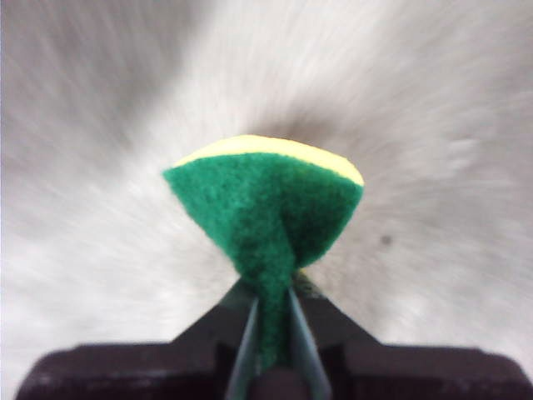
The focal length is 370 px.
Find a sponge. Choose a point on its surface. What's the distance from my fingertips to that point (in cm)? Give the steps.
Where the fingertips would meet: pixel (272, 271), depth ≈ 13.4 cm
Sponge: pixel (275, 200), depth ≈ 10.5 cm
Forward = object depth − fingertip depth = 10.5 − 13.4 = -2.9 cm
Right of the fingertips ≈ 0.1 cm
Down from the fingertips ≈ -2.5 cm
Straight-line distance = √(forward² + right² + down²) = √((-2.9)² + 0.1² + (-2.5)²) = 3.8 cm
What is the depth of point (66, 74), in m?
0.156
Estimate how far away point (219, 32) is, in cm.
14.8
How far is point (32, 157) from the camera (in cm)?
16.3
